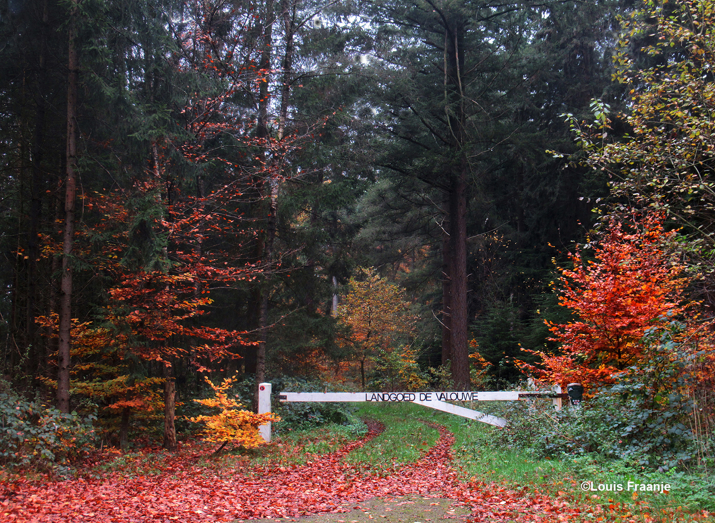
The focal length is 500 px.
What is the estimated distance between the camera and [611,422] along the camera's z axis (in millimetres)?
6860

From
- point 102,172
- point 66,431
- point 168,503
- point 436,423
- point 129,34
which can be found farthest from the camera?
point 436,423

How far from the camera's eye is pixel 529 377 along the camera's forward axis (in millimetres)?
9704

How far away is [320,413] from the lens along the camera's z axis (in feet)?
44.7

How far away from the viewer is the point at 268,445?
967cm

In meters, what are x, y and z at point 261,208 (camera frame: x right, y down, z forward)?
(-2.72, -1.50, 14.02)

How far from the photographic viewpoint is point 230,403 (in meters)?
8.59

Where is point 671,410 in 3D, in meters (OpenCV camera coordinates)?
(3.70, 1.75, 5.85)

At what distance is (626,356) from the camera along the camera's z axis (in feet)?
27.1

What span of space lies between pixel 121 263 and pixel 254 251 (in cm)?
594

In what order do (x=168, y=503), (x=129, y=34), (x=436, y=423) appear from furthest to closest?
(x=436, y=423) > (x=129, y=34) > (x=168, y=503)

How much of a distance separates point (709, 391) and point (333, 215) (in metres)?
15.7

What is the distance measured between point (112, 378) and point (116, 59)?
7.49 meters

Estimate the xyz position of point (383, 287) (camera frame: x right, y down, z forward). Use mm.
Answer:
(1403, 1392, 26516)

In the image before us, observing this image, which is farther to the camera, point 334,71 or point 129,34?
point 334,71

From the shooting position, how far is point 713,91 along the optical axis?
269 inches

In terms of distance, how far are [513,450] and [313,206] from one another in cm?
904

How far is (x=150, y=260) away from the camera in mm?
9313

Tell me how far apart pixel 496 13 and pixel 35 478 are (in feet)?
56.1

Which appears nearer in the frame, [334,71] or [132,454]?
[132,454]

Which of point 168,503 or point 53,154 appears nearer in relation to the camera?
point 168,503

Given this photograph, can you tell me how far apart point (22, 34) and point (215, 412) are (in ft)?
33.7

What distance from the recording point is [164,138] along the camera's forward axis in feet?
34.1
